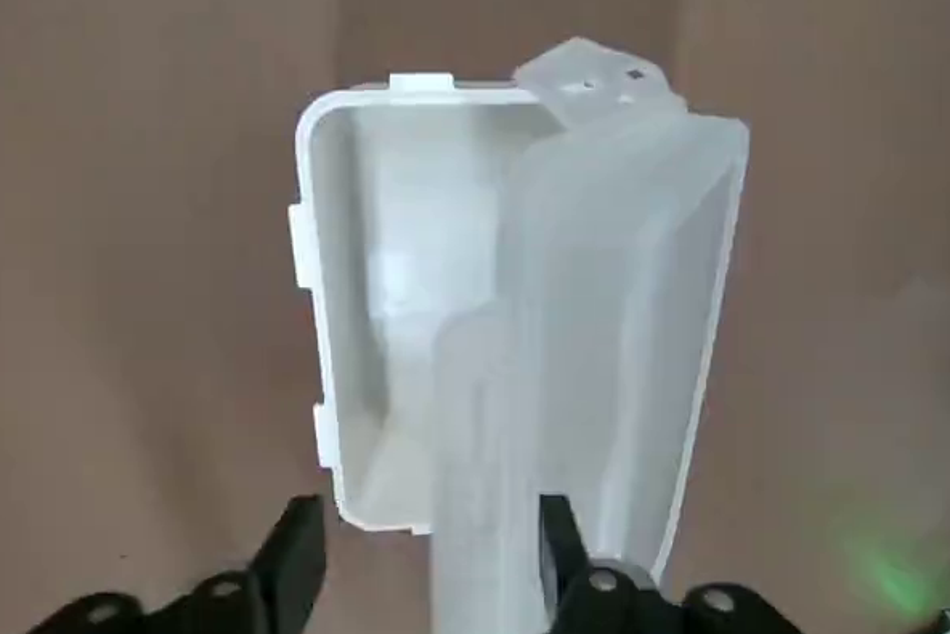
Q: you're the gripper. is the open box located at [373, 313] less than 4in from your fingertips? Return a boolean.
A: false
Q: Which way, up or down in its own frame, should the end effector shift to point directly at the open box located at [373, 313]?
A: up
